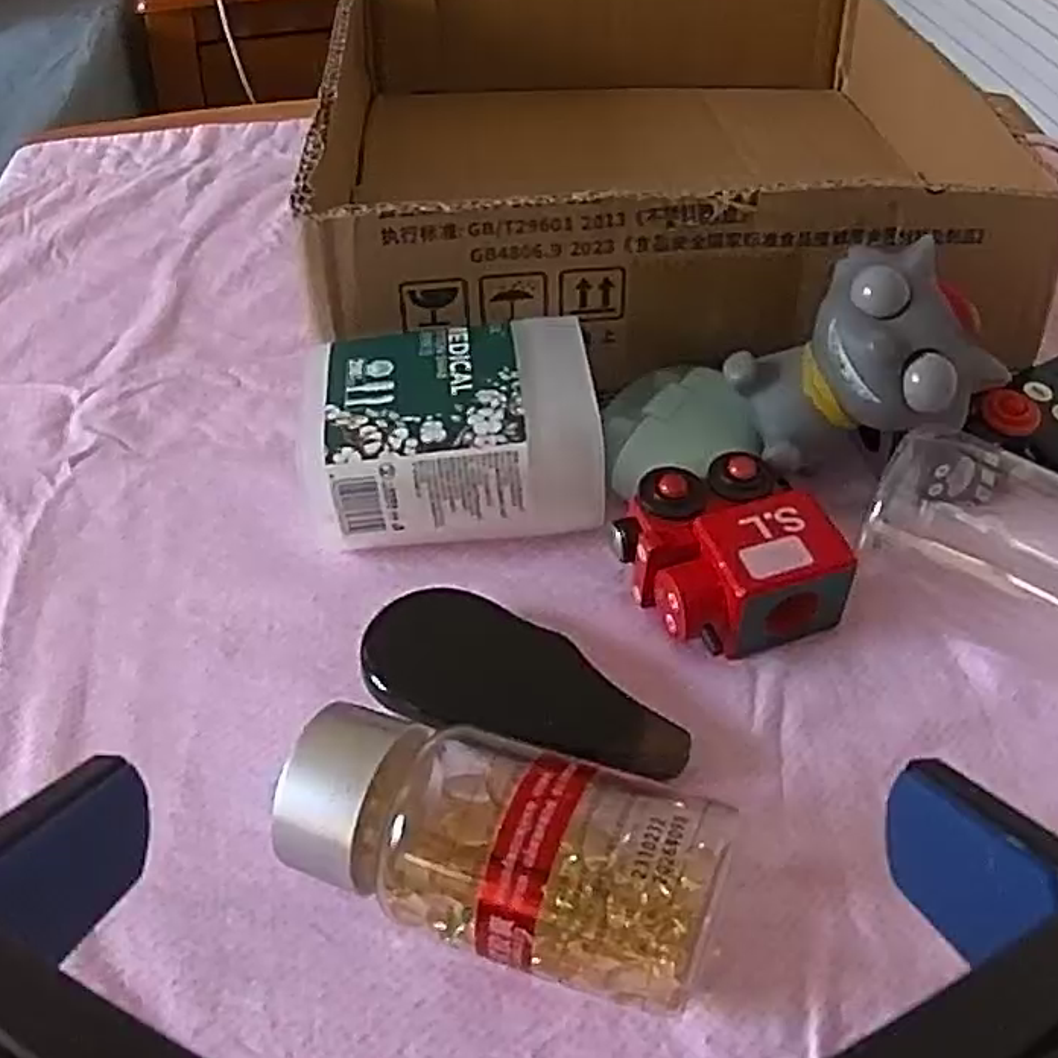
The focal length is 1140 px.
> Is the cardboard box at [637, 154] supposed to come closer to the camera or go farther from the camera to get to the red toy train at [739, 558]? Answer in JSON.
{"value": "closer"}
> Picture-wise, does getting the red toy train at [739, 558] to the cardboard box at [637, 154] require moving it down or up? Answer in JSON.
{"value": "up"}
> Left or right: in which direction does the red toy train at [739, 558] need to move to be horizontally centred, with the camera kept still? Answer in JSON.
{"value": "left"}
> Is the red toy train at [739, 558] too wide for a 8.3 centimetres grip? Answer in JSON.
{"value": false}
